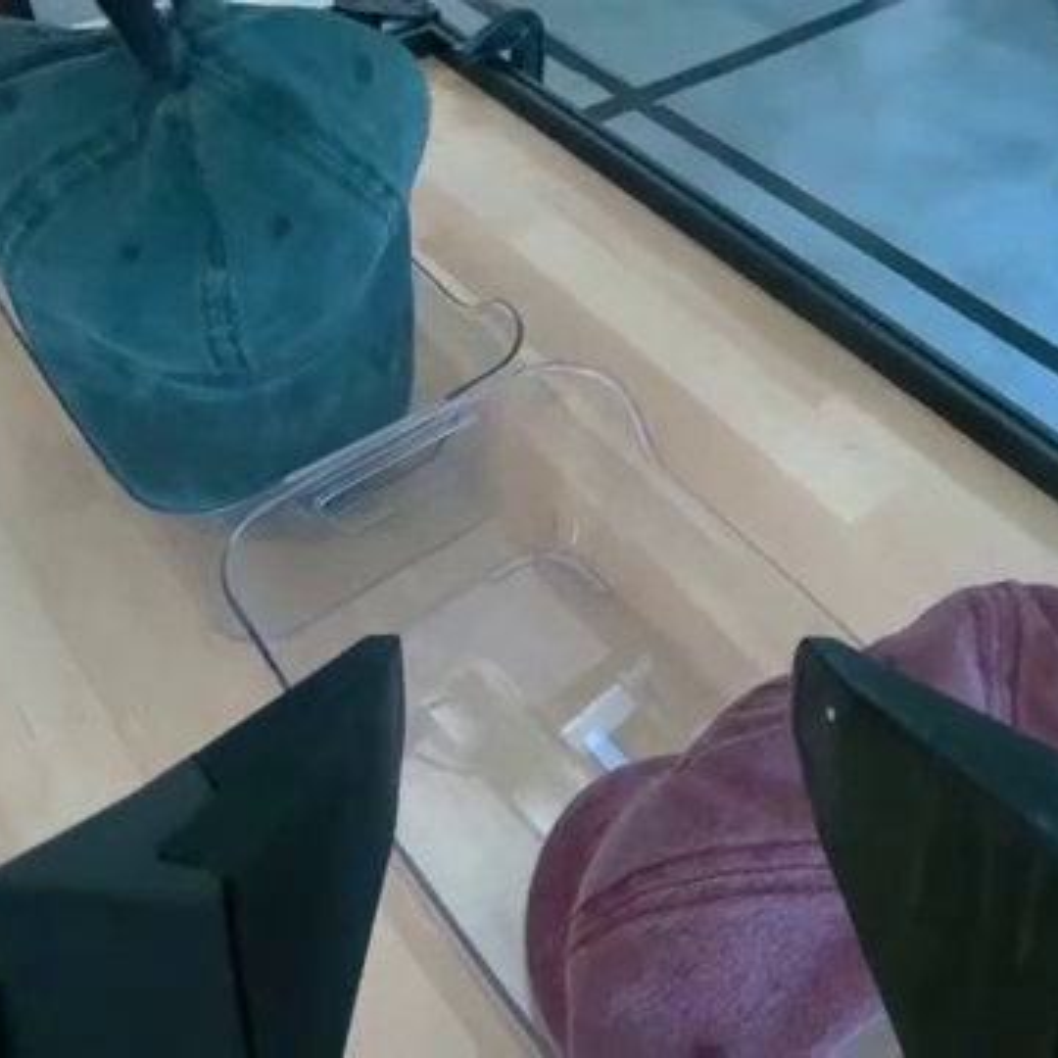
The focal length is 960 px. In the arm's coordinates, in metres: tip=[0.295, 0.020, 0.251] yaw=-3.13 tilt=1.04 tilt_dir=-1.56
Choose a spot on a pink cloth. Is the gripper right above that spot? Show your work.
Pink cloth: at (695, 953)
Spot straight below the gripper: (576, 957)
Offset right in the picture ≈ 0.022 m
Offset up in the picture ≈ -0.002 m
Picture right, in the arm's axes = (cos(yaw), sin(yaw)) = (cos(-3.13), sin(-3.13)) = (-1.000, -0.012)
Picture up, in the arm's axes = (-sin(yaw), cos(yaw)) = (0.012, -1.000)
Move = offset right × picture right + offset up × picture up = 0.022 × (-1.000, -0.012) + (-0.002) × (0.012, -1.000) = (-0.022, 0.002) m
New position = tip + move = (0.295, 0.020) + (-0.022, 0.002) = (0.273, 0.022) m
Distance to move = √((-0.022)² + 0.002²) = 0.022 m
Lined up (within 0.02 m)? 0.022 ≥ 0.02, so no
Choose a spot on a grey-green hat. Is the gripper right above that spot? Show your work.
Grey-green hat: at (171, 204)
Spot straight below the gripper: (576, 957)
Offset right in the picture ≈ -0.128 m
Offset up in the picture ≈ 0.232 m
Picture right, in the arm's axes = (cos(yaw), sin(yaw)) = (cos(-3.13), sin(-3.13)) = (-1.000, -0.012)
Picture up, in the arm's axes = (-sin(yaw), cos(yaw)) = (0.012, -1.000)
Move = offset right × picture right + offset up × picture up = -0.128 × (-1.000, -0.012) + 0.232 × (0.012, -1.000) = (0.131, -0.230) m
New position = tip + move = (0.295, 0.020) + (0.131, -0.230) = (0.426, -0.210) m
Distance to move = √(0.131² + (-0.230)²) = 0.265 m
Lined up (within 0.02 m)? 0.265 ≥ 0.02, so no
